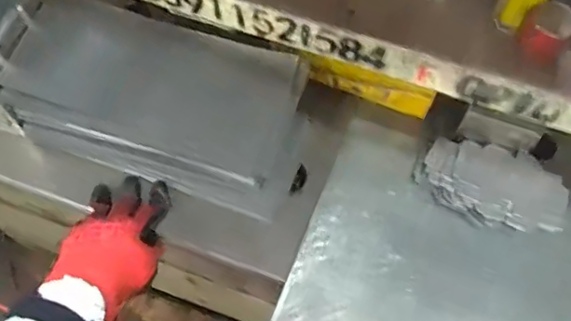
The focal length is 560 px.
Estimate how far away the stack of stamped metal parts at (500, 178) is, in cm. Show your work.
Edge pixels: (413, 170), (568, 203)
True span ≈ 16.2 cm
Apparent span = sqrt((568 - 413)^2 + (203 - 170)^2) = 158 px
Depth = focal length * true span / apparent span = 560 * 16.2 / 158 = 57.4 cm
